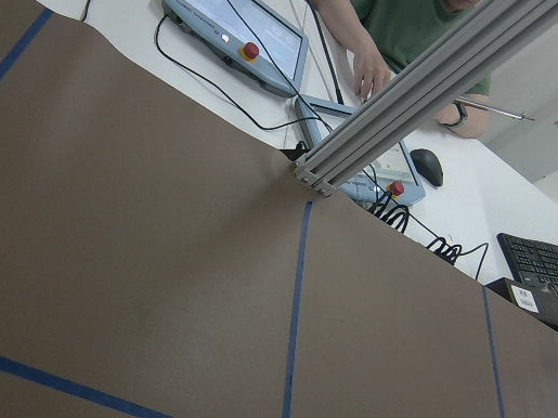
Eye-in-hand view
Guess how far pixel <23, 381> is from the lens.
38.3 cm

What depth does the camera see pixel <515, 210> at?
143.3 cm

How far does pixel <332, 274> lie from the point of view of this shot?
66.8 cm

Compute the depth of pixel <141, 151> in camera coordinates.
57.2 cm

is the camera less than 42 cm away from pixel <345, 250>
no

